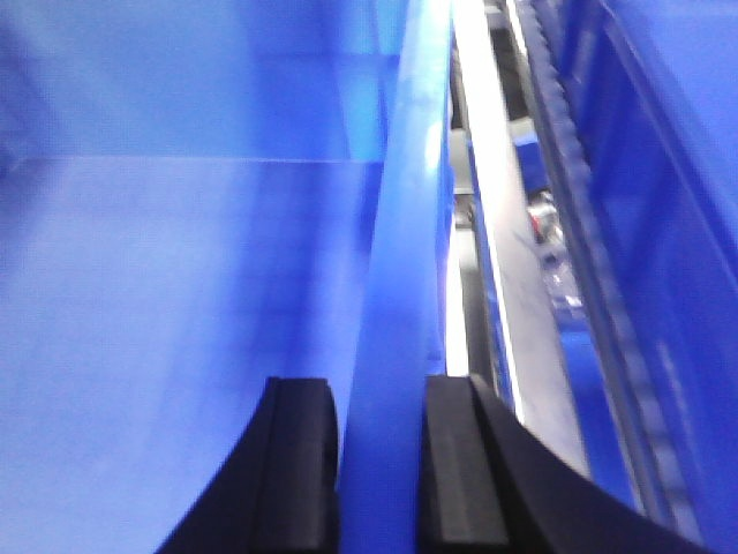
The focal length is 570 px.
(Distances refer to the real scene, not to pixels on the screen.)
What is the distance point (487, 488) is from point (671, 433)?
331mm

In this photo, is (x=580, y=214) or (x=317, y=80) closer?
(x=317, y=80)

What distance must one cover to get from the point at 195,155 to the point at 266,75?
0.092 metres

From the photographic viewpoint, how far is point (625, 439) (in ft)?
1.228

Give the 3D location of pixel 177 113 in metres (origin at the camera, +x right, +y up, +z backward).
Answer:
(-0.117, 0.089, -0.353)

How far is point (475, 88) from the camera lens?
54.6 centimetres

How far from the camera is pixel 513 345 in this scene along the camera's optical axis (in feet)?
1.219

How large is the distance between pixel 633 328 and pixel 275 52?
306 millimetres

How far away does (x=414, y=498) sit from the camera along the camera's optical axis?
0.093 m

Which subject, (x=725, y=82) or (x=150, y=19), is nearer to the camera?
(x=150, y=19)

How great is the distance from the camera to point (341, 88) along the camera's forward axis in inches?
12.78

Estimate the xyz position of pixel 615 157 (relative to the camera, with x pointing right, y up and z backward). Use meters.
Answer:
(0.187, 0.076, -0.435)

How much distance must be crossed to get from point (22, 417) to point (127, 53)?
0.202 m

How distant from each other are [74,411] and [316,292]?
5.45 inches

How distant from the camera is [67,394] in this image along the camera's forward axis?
302mm

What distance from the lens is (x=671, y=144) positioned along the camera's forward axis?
315 mm

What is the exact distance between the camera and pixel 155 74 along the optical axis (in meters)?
0.330

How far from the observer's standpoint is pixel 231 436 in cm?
27.8

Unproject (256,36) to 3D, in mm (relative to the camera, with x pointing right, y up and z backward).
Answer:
(-58, 117, -303)

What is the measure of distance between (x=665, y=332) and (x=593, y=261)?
0.371ft

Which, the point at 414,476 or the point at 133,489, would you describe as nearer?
the point at 414,476

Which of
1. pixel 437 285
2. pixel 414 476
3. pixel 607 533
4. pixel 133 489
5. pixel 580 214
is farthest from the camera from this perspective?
pixel 580 214

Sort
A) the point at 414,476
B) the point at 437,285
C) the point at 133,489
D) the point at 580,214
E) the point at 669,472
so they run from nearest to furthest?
the point at 414,476 < the point at 437,285 < the point at 133,489 < the point at 669,472 < the point at 580,214
